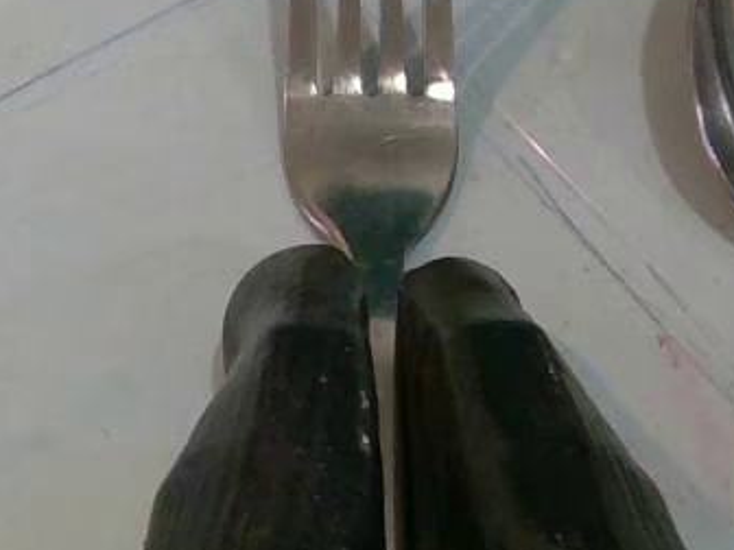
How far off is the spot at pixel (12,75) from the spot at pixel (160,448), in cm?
6.0 cm
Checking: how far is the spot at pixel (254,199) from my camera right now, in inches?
4.6 in
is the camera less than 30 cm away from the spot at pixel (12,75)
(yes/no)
yes
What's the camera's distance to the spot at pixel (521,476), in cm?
6.4 cm
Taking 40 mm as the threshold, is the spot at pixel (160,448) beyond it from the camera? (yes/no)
yes
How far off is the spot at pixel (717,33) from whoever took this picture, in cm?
12.0 cm
